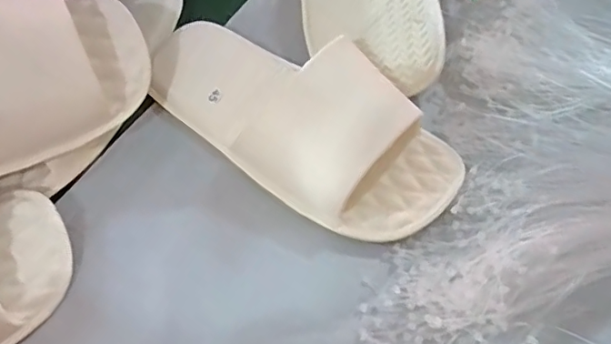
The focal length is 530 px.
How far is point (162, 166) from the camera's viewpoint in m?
0.371

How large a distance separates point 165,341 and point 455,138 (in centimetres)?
23.0

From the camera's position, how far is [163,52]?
0.412m

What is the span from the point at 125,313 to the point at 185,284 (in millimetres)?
37

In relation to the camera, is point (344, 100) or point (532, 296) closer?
point (532, 296)

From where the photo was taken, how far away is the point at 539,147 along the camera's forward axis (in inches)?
14.21

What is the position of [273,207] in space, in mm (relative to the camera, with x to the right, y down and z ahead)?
(-21, 24, 351)

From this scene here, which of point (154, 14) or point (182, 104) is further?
point (154, 14)

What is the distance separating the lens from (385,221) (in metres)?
0.334

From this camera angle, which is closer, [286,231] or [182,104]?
[286,231]

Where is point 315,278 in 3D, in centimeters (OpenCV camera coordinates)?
(0.6, 6.4, 32.5)

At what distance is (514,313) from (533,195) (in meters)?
0.084

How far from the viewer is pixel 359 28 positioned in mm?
401

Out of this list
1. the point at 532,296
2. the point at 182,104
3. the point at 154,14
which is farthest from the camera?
the point at 154,14

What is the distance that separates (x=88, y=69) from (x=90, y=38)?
0.108 feet

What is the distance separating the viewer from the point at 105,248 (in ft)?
1.108

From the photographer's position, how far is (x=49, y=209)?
339 mm

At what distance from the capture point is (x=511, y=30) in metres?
0.405

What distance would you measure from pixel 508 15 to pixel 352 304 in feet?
0.833

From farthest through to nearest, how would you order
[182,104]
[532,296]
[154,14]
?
[154,14]
[182,104]
[532,296]

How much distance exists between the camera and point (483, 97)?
0.385 metres

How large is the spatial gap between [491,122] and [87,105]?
0.894 ft

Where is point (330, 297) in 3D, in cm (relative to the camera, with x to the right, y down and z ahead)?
(1.5, 7.4, 31.7)
